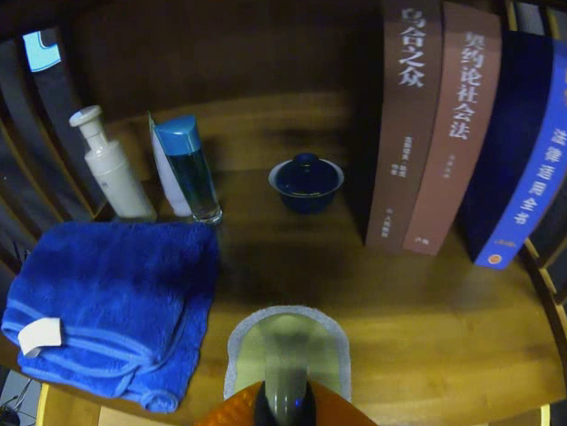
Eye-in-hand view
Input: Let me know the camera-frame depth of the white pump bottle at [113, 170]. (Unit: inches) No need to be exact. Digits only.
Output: 11
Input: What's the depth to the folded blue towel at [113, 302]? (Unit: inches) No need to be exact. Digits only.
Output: 7
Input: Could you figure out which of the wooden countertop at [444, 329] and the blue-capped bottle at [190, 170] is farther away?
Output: blue-capped bottle
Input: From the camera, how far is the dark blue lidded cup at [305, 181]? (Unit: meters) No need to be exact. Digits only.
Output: 0.31
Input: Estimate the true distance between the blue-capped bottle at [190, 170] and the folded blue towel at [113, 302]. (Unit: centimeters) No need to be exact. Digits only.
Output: 16
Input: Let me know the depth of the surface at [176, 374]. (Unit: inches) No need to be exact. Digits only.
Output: 7
